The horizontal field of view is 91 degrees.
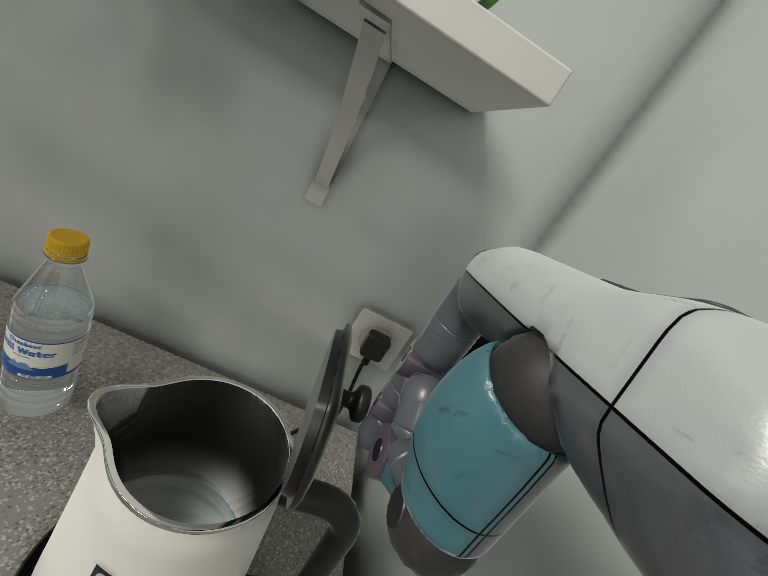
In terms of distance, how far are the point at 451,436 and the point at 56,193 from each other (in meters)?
0.62

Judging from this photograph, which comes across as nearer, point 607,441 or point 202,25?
point 607,441

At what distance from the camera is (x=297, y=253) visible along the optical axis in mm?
519

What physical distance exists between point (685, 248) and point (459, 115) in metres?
0.27

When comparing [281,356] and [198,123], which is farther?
[281,356]

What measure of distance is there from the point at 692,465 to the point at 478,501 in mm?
52

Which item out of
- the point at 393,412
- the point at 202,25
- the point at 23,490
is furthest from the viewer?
the point at 202,25

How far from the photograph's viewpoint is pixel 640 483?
0.06 meters

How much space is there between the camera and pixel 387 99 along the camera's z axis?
1.438ft

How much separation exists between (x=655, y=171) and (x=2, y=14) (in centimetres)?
71.0

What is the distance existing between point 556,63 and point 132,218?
0.52 m

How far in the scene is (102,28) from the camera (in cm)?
41.5

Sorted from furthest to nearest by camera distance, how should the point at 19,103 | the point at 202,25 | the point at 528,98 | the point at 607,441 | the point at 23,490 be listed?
the point at 19,103, the point at 202,25, the point at 23,490, the point at 528,98, the point at 607,441

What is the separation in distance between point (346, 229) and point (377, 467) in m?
0.39

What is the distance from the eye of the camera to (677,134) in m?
0.36

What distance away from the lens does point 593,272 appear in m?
0.38

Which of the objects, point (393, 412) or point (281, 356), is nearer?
point (393, 412)

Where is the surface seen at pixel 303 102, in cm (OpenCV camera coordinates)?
(-9.5, -21.8, 44.1)

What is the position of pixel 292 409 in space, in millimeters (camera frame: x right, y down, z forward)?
(-147, 195, 602)

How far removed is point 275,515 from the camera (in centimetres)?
45.2

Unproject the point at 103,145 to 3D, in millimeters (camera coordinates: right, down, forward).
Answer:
(-347, -177, 465)

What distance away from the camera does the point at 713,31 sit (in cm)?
38.8

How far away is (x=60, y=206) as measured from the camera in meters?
0.50
